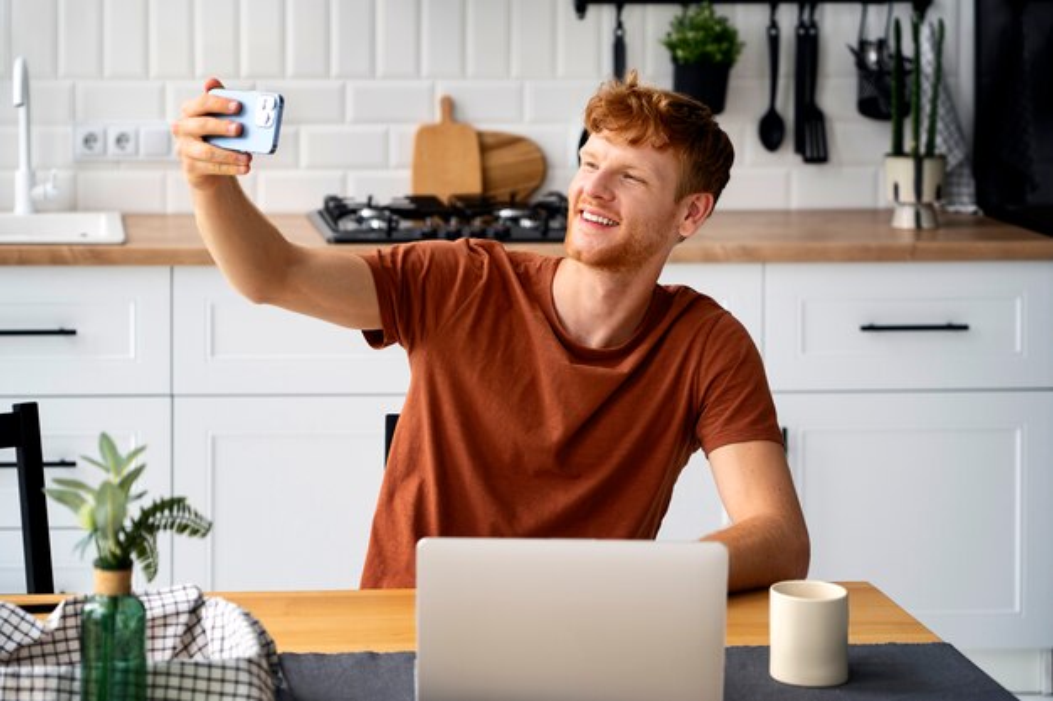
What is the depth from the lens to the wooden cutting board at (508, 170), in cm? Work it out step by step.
Edges: (481, 165), (547, 165)
Actual span across the view ≈ 14.7 cm
Span in pixels = 547 − 481 = 66 px
Focal length ≈ 1740 px
Distance from the camera = focal length × actual span ÷ span in pixels = 1740 × 14.7 ÷ 66 = 387.5 cm
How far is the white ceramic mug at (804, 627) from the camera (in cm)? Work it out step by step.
Edges: (808, 579), (809, 687)
Actual span across the view ≈ 9.5 cm
Span in pixels = √((809 − 808)² + (687 − 579)²) = 108 px
Distance from the camera = focal length × actual span ÷ span in pixels = 1740 × 9.5 ÷ 108 = 153.1 cm
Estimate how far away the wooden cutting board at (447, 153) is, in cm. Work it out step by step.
Edges: (446, 94), (445, 200)
Actual span across the view ≈ 23.4 cm
Span in pixels = √((446 − 445)² + (200 − 94)²) = 106 px
Distance from the camera = focal length × actual span ÷ span in pixels = 1740 × 23.4 ÷ 106 = 384.1 cm
